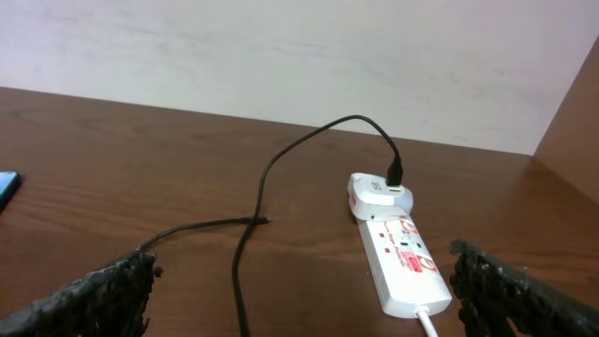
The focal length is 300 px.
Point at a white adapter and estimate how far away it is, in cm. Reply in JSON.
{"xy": [372, 195], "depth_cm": 32.8}
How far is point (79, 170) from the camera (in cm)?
38.8
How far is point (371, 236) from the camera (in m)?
0.318
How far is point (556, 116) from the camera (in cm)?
57.8
